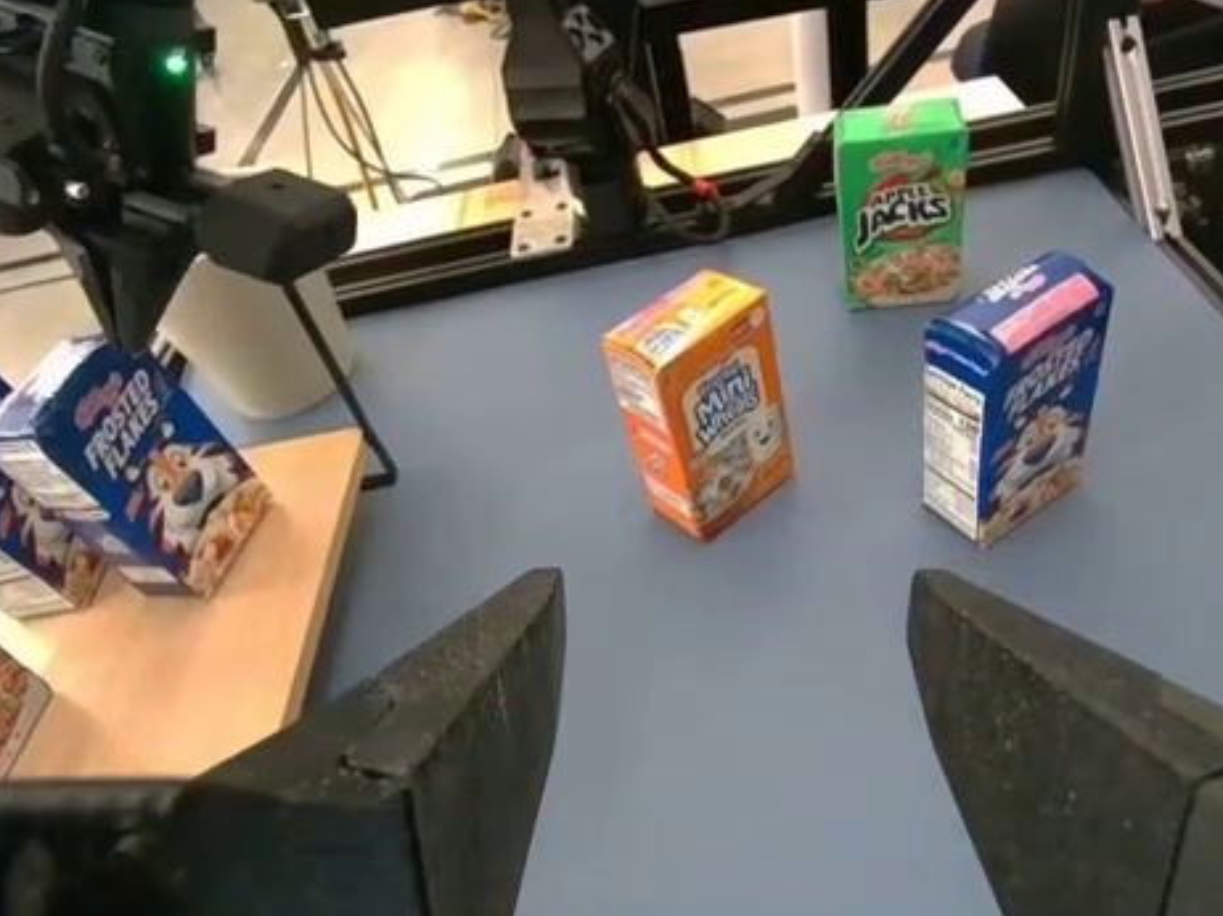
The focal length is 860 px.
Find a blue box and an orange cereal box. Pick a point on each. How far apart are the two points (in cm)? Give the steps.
Blue box: at (1015, 342), depth ≈ 34.5 cm
Orange cereal box: at (692, 350), depth ≈ 38.8 cm
Offset in the image plane ≈ 12.9 cm
Depth offset = 38.8 - 34.5 = 4.3 cm
Straight-line distance = √(offset in the image plane² + depth offset²) = √(12.9² + 4.3²) = 13.6 cm
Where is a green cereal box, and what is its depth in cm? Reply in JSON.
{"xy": [904, 138], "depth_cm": 48.5}
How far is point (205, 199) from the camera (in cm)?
34.0
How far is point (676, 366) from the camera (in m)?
0.385
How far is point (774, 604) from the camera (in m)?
0.424
